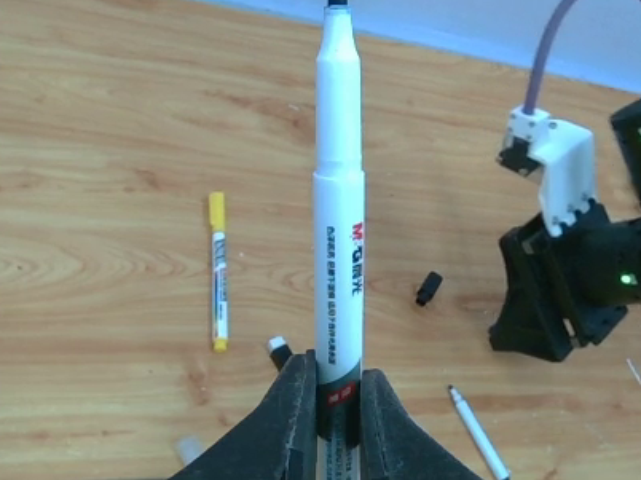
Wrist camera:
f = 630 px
Of the two, the point at (383, 176) and the point at (404, 359), the farther is the point at (383, 176).
The direct distance between the point at (83, 96) and the point at (232, 19) works out to 19 cm.
As for the point at (139, 247) and the point at (232, 19), the farther away is the point at (232, 19).
The distance separating the point at (267, 43) and the point at (383, 176) is roughly 19 cm.
In this image, the depth of the point at (267, 43) is roughly 66 cm.
The estimated depth of the point at (606, 287) from the camera is 40 cm.
Looking through the camera, the point at (83, 96) is about 55 cm away.
Going straight from the point at (606, 287) to the point at (404, 359) covers 17 cm.
